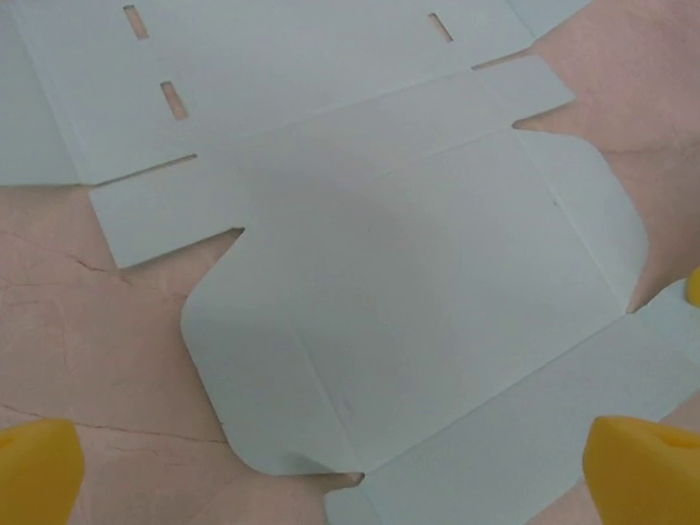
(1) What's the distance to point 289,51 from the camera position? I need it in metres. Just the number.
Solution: 0.234
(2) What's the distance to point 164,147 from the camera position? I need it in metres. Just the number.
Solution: 0.201
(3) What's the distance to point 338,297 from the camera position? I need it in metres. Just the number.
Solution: 0.198
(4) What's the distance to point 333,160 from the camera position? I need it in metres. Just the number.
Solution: 0.219
